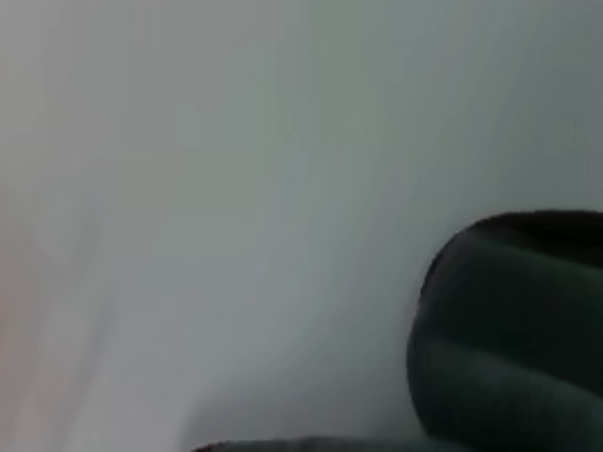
Distance of pixel (10, 83) from the lens? -> 0.380 m
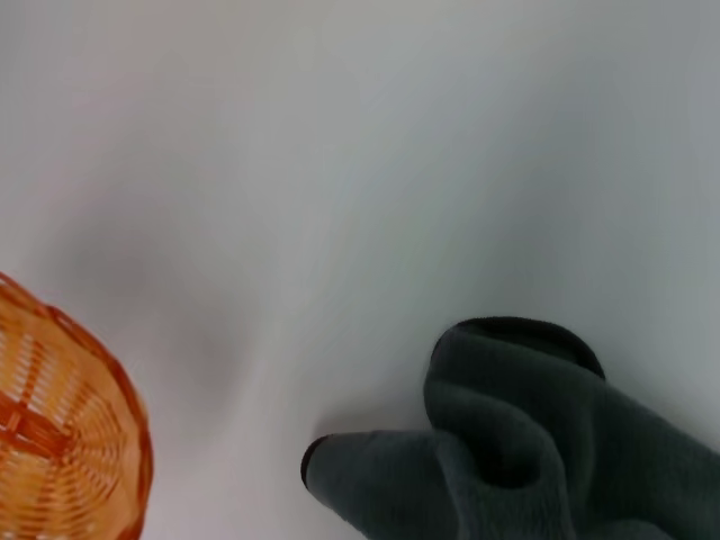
Distance of the towel located at (529, 450) from the lens? -> 0.256 m
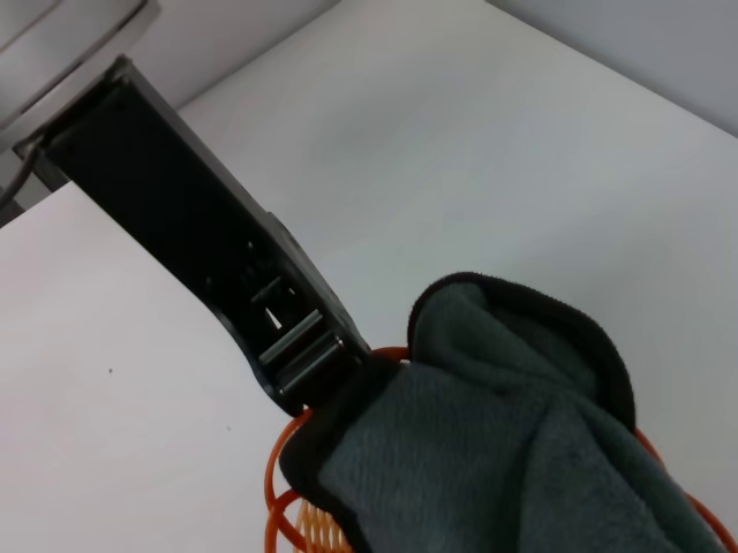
Distance of pixel (231, 429) from the lens? -> 0.310 m
